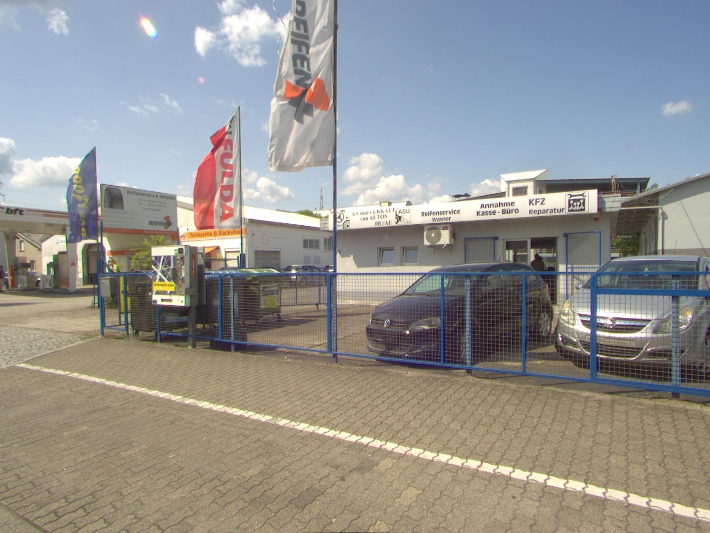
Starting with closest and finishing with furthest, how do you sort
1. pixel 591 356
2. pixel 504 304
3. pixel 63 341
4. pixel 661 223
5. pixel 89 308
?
pixel 504 304 < pixel 591 356 < pixel 63 341 < pixel 89 308 < pixel 661 223

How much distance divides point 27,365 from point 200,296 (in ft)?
8.98

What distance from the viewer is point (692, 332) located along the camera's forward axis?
16.3 feet

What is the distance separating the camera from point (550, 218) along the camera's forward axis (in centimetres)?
1344

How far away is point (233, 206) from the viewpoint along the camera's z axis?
13.0 meters

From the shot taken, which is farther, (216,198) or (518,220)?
(518,220)

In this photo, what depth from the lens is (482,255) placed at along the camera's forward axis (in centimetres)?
1449

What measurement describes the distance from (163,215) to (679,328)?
1035 cm

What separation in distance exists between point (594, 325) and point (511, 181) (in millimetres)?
75665

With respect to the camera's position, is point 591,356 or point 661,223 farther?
point 661,223

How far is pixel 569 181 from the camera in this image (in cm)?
7085

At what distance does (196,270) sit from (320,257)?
98.0ft

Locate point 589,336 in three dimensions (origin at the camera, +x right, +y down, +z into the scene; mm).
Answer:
(2940, 853, 5500)

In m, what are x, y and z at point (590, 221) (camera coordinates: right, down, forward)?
(6.91, -1.27, 12.89)

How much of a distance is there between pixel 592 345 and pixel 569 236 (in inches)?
339

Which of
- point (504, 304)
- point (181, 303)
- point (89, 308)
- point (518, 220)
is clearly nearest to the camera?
point (504, 304)

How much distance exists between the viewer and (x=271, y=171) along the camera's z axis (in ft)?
19.6

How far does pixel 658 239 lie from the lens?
3189 cm

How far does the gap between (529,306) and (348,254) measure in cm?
1261

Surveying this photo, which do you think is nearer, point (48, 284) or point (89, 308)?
point (89, 308)

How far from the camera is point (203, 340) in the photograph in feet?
30.1

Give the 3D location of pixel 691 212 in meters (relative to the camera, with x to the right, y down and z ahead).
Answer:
(20.79, -3.21, 27.25)

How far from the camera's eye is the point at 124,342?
333 inches
